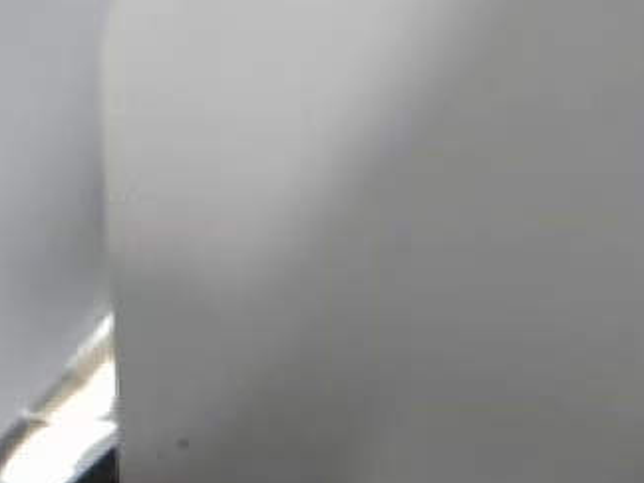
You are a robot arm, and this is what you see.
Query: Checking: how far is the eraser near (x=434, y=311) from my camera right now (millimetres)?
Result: 99 millimetres
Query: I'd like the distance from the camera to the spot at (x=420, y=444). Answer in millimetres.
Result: 102 millimetres
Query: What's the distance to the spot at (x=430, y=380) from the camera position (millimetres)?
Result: 101 millimetres
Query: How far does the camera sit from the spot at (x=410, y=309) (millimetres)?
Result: 99 millimetres
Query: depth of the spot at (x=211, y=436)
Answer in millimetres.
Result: 104 millimetres
